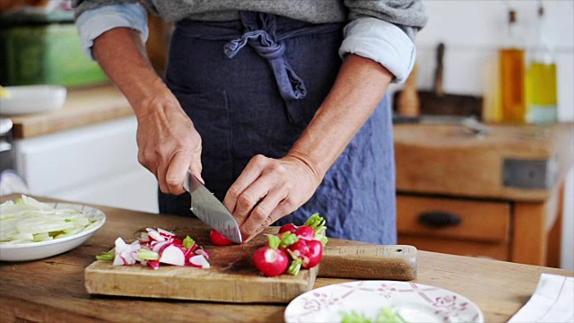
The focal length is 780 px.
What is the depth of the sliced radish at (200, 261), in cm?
101.7
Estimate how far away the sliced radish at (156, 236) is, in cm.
105.5
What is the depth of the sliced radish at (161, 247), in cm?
102.6
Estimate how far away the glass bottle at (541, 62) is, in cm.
255.5
